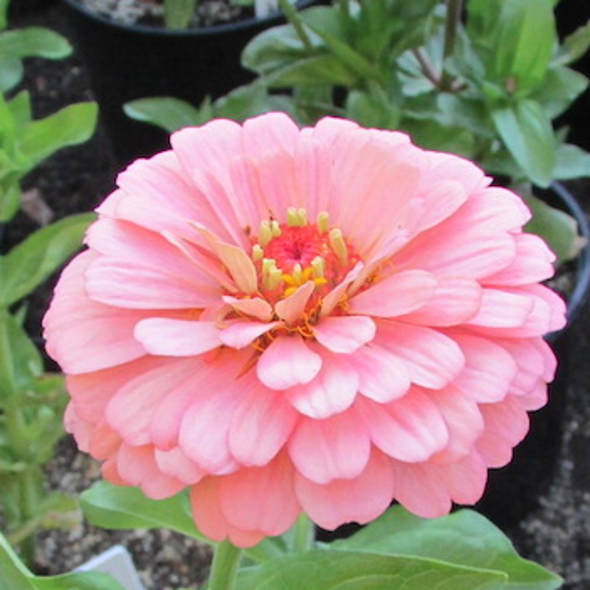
The real-world width of the pink zinnia flower is close to 8.2 cm.
The real-world distance between the green plant in pot at pixel <263, 446> and the pink zinnia flower at pixel <303, 326> is approximately 2.5 cm.
